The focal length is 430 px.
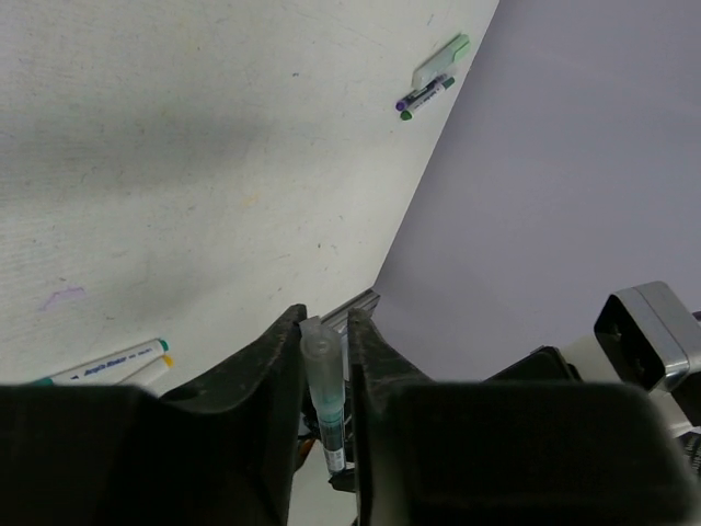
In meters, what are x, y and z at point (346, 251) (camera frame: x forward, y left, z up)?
(0.618, -0.006, 0.022)

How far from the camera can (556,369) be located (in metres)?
0.215

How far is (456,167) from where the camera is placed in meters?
0.734

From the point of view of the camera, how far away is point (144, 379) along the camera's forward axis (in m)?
0.364

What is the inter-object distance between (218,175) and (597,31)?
0.580 metres

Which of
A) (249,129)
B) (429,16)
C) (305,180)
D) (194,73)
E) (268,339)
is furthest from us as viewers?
(429,16)

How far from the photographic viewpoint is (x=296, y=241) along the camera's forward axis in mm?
476

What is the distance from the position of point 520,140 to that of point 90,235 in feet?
2.057

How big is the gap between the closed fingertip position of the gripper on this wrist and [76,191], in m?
0.173

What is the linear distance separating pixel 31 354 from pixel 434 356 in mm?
716

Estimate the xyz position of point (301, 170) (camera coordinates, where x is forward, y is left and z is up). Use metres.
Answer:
(0.409, 0.039, 0.092)

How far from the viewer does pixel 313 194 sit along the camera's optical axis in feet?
1.480

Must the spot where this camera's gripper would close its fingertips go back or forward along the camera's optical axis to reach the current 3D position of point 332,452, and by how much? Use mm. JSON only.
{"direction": "forward", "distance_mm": 39}

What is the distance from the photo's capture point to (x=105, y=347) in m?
0.315

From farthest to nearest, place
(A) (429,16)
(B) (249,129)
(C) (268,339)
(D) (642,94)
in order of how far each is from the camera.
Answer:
(D) (642,94) → (A) (429,16) → (B) (249,129) → (C) (268,339)

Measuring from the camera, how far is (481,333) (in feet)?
2.605

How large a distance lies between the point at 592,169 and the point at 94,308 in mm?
663

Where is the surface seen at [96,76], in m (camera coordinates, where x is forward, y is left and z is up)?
(0.210, 0.121, 0.094)

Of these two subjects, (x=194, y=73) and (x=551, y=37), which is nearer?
(x=194, y=73)

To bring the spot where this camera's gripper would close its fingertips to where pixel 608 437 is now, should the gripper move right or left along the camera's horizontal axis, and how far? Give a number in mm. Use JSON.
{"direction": "right", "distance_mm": 25}

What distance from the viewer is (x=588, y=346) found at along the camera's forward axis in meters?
0.223

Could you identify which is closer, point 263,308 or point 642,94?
point 263,308

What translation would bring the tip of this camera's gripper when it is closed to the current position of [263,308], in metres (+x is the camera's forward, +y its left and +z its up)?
(0.347, 0.086, -0.031)

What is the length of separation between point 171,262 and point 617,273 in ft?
2.104

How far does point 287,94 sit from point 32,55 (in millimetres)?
182

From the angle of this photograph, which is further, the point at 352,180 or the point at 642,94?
the point at 642,94

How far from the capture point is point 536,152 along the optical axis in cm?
66.6
